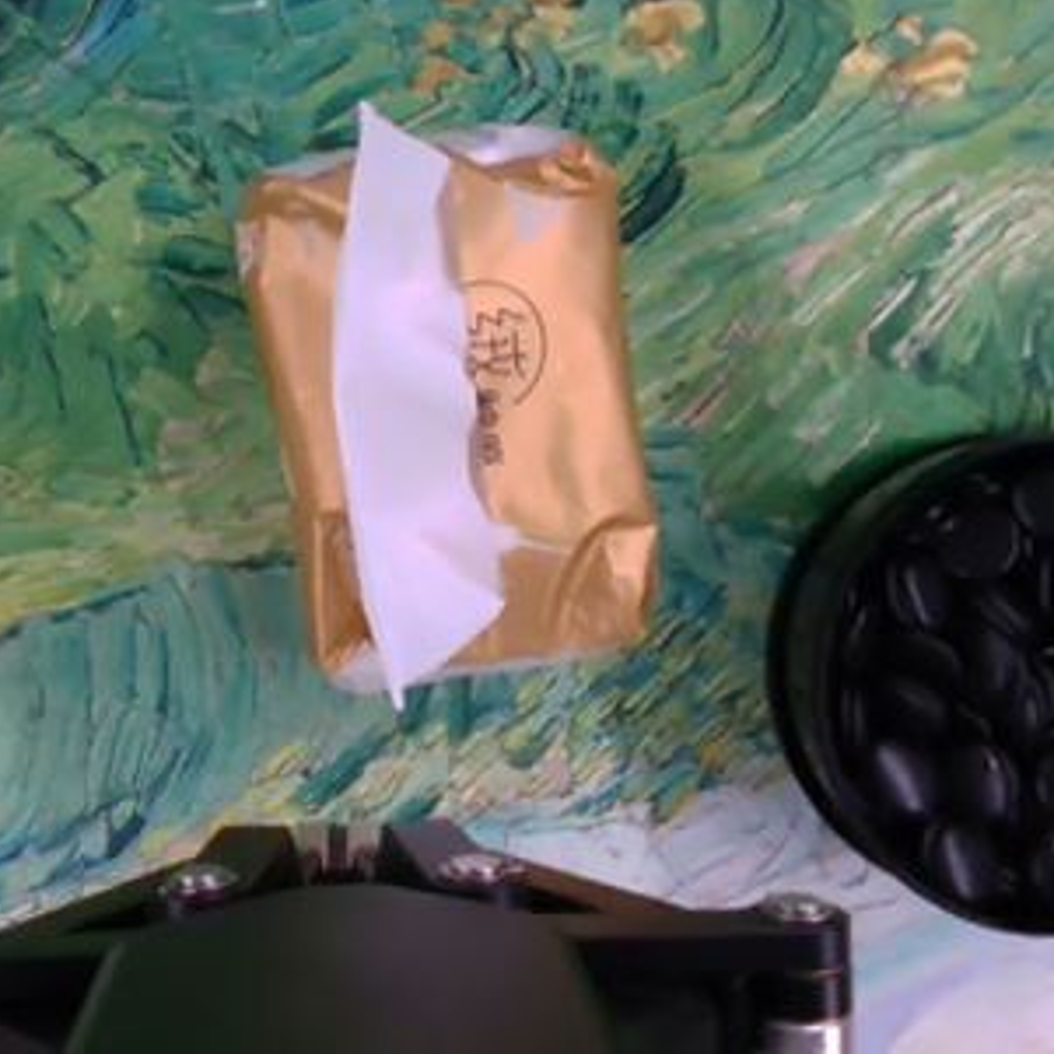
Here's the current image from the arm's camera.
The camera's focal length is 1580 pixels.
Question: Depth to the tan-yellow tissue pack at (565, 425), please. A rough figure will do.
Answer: 15 inches

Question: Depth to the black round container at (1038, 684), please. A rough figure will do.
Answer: 16 inches

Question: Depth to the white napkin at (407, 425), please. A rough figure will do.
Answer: 14 inches

